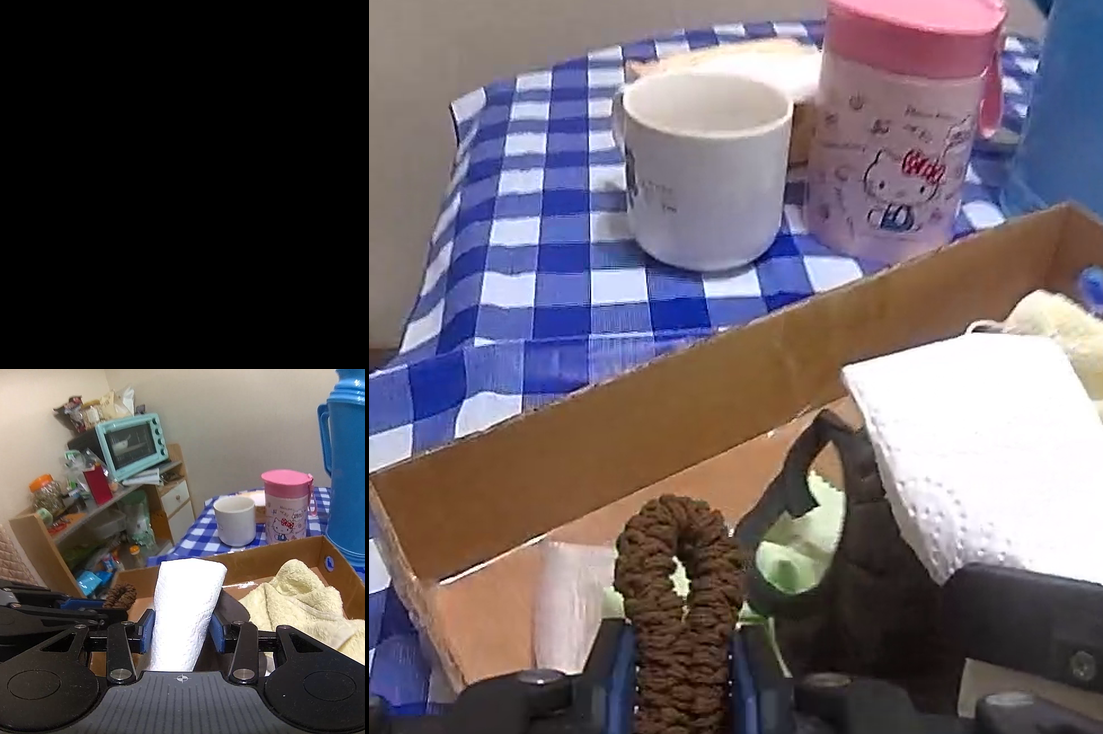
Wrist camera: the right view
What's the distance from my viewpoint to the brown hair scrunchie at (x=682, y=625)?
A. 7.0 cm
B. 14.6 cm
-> B. 14.6 cm
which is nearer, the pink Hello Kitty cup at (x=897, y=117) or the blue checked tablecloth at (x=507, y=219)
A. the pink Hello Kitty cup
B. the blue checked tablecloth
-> A. the pink Hello Kitty cup
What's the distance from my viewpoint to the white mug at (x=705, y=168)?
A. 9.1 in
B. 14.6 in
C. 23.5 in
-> B. 14.6 in
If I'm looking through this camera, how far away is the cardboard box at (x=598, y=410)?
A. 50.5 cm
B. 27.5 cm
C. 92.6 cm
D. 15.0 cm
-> B. 27.5 cm
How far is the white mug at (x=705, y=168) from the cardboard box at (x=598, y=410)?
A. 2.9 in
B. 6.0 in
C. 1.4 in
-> B. 6.0 in
